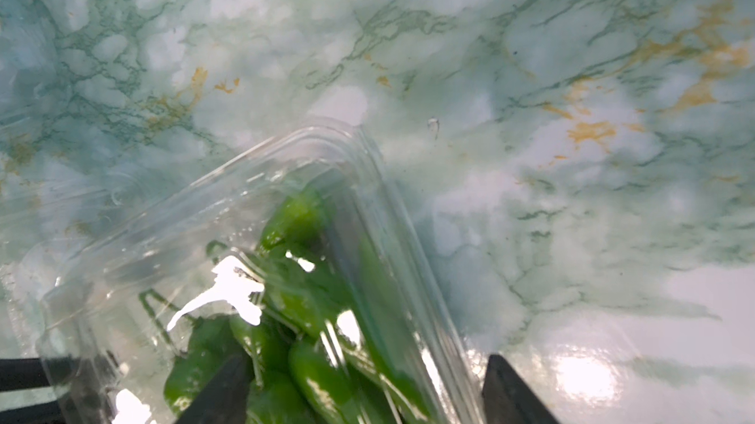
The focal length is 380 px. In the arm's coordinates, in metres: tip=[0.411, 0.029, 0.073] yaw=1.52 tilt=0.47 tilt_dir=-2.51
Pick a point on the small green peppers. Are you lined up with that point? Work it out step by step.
Small green peppers: pixel (322, 382)
Spot straight below the gripper: (398, 282)
Error right in the picture ≈ -0.019 m
Error up in the picture ≈ -0.021 m
Picture right, in the arm's axes = (cos(yaw), sin(yaw)) = (cos(1.52), sin(1.52)) = (0.051, 0.999)
Picture up, in the arm's axes = (-sin(yaw), cos(yaw)) = (-0.999, 0.051)
Move = error right × picture right + error up × picture up = -0.019 × (0.051, 0.999) + (-0.021) × (-0.999, 0.051) = (0.020, -0.020) m
Goal = tip + move = (0.411, 0.029) + (0.020, -0.020) = (0.431, 0.009) m
Length of the move = √(0.020² + (-0.020)²) = 0.028 m
Lined up (within 0.02 m)? 0.028 ≥ 0.02, so no
